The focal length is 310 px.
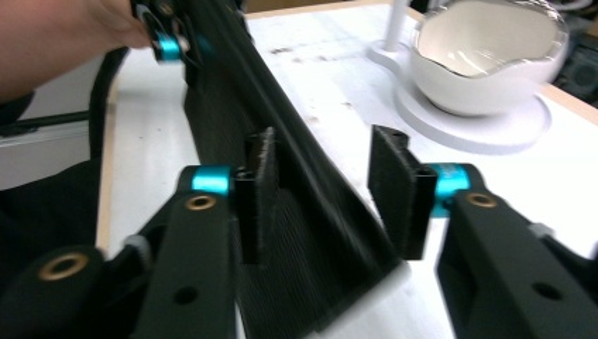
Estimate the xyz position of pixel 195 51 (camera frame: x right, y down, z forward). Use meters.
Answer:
(-0.064, -0.073, 0.191)

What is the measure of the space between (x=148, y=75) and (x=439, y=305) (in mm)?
423

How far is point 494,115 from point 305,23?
0.362m

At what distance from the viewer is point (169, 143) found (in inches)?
12.38

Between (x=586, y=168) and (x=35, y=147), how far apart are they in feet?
5.503

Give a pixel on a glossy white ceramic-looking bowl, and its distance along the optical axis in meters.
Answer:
[487,60], 0.344 meters

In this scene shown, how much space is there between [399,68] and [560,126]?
19.3 cm

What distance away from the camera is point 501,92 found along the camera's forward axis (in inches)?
10.87

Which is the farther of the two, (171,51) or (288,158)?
(171,51)

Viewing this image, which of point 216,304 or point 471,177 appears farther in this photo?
point 471,177

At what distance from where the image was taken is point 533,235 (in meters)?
0.064

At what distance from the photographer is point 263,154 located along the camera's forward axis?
92mm

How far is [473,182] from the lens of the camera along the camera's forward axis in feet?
0.285

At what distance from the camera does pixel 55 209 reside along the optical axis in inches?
13.56

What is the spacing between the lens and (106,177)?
0.922ft

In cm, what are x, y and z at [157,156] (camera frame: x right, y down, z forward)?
(-13.9, -1.3, 30.1)

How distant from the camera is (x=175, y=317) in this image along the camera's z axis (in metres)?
0.044

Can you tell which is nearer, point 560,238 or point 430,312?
point 430,312
